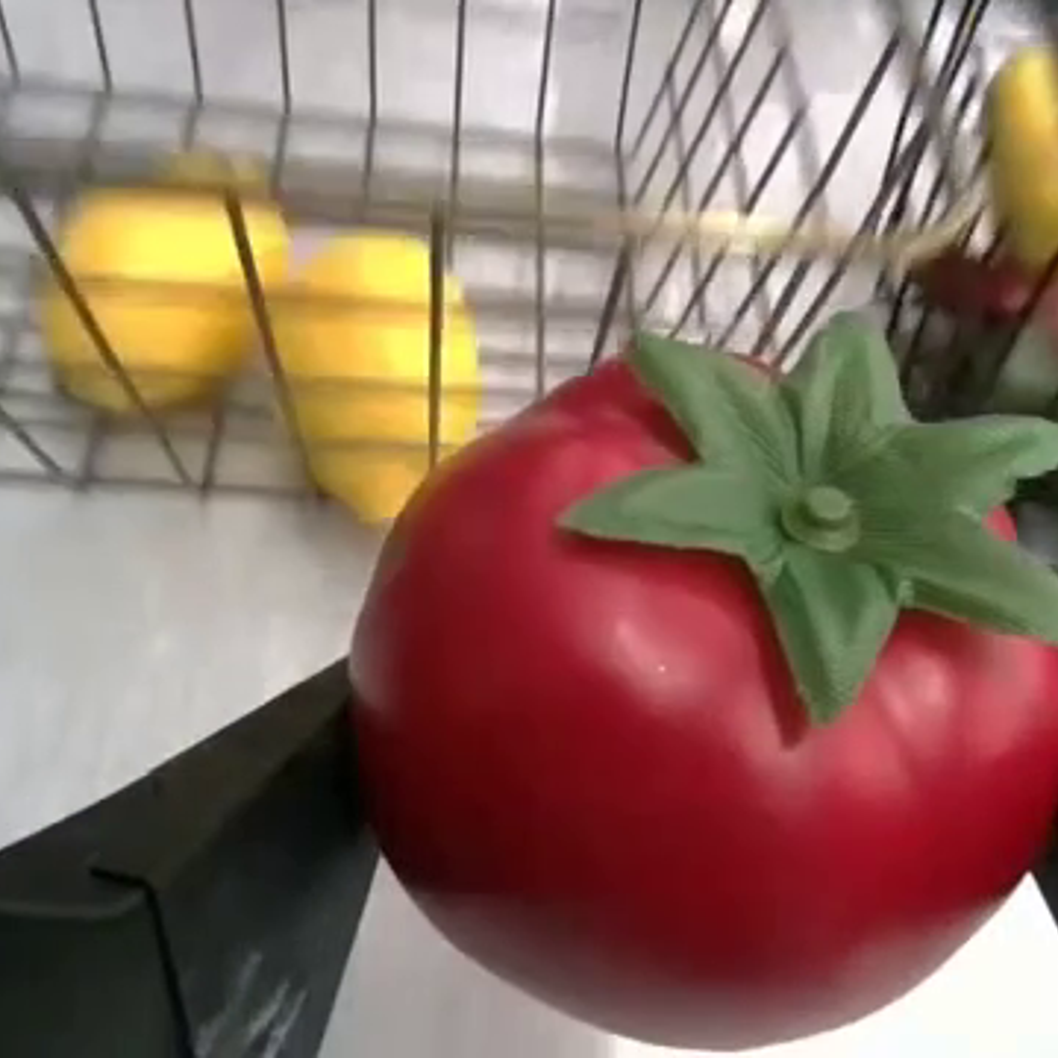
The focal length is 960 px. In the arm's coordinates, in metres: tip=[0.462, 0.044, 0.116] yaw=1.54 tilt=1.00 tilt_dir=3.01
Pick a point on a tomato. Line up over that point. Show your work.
Tomato: pixel (715, 692)
Spot straight below the gripper: (697, 701)
Offset right in the picture ≈ -0.008 m
Offset up in the picture ≈ -0.016 m
Picture right, in the arm's axes = (cos(yaw), sin(yaw)) = (cos(1.54), sin(1.54)) = (0.031, 1.000)
Picture up, in the arm's axes = (-sin(yaw), cos(yaw)) = (-1.000, 0.031)
Move = offset right × picture right + offset up × picture up = -0.008 × (0.031, 1.000) + (-0.016) × (-1.000, 0.031) = (0.016, -0.008) m
Target = tip + move = (0.462, 0.044) + (0.016, -0.008) = (0.478, 0.036) m
Distance to move = √(0.016² + (-0.008)²) = 0.018 m
Lined up before moving (within 0.02 m)? 0.018 < 0.02, so yes
